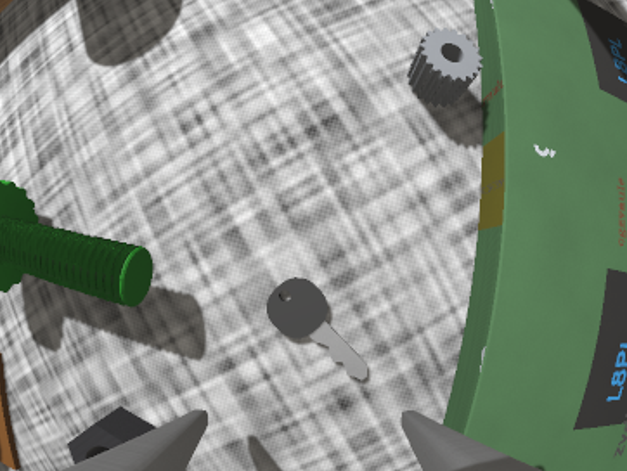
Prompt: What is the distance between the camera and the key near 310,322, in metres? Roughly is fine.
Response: 0.12 m

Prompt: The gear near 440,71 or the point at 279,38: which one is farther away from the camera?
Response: the point at 279,38

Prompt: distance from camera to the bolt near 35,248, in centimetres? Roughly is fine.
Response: 9 cm

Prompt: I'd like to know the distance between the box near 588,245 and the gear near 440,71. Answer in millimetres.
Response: 79 mm

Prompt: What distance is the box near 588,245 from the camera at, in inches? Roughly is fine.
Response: 4 in

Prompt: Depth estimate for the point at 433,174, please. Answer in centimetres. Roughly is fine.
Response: 12 cm

